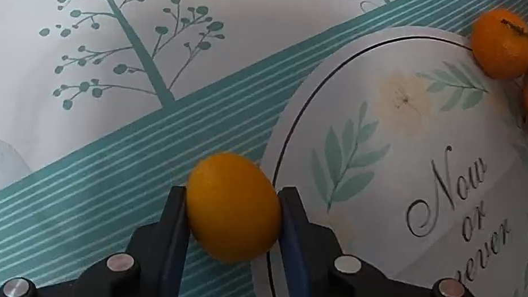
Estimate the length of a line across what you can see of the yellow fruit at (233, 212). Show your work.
Real span ≈ 3.5 cm
Opposite edges: (225, 152), (240, 260)
Apparent span = √((240 − 225)² + (260 − 152)²) = 109 px
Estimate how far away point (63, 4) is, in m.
0.16
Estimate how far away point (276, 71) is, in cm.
15.4
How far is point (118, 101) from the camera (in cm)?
14.7
